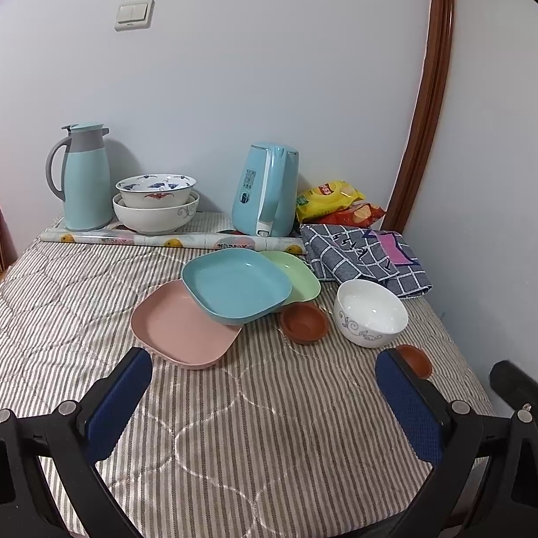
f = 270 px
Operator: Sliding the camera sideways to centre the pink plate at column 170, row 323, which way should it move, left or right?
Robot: Left
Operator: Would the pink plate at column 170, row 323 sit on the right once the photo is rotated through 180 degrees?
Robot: Yes
